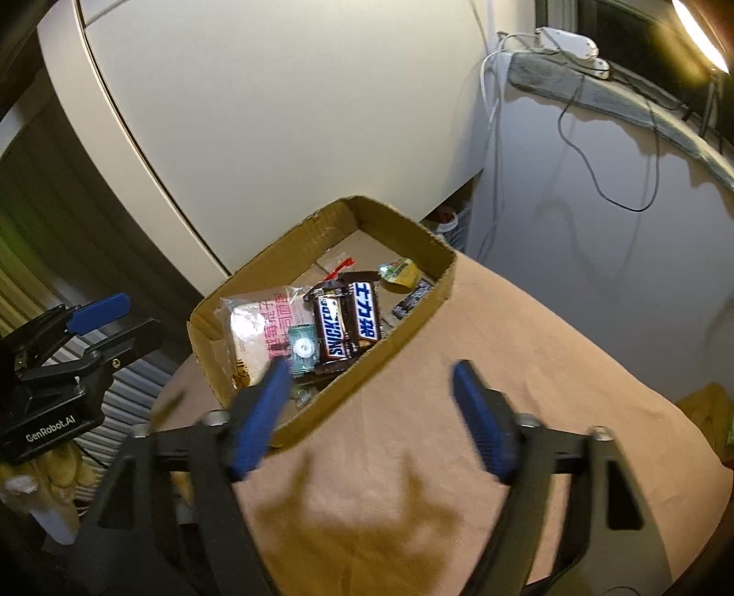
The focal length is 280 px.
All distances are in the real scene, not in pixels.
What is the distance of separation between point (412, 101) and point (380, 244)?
23.5 centimetres

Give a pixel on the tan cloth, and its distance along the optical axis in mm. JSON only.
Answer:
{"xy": [504, 366], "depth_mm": 253}

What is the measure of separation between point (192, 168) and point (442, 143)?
1.421 feet

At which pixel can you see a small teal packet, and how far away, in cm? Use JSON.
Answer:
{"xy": [303, 349], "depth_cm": 24.3}

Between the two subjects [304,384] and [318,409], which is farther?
[304,384]

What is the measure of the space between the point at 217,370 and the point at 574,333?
394mm

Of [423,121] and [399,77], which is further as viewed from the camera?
[423,121]

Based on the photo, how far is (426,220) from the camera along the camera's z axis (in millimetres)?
721

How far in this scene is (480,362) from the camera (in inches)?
10.29

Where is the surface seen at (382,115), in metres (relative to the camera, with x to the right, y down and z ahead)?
(0.021, -0.244, 0.341)

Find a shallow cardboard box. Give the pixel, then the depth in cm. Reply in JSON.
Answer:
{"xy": [413, 316], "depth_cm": 24.7}

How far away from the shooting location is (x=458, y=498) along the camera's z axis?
0.193 metres

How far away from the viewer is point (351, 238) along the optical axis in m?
0.375

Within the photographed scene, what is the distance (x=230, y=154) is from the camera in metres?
0.234

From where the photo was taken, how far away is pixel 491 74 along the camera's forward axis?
0.422m

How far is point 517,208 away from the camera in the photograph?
651mm

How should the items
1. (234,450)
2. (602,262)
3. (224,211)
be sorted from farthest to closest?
(602,262) > (224,211) > (234,450)

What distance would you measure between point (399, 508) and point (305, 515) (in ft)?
0.290

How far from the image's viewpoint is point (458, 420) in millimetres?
234

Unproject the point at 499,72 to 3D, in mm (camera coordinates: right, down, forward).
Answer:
(273, -454, 410)

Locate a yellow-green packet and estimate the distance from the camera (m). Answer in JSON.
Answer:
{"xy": [402, 274], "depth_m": 0.308}

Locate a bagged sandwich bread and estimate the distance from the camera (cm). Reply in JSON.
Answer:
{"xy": [257, 329], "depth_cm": 24.1}
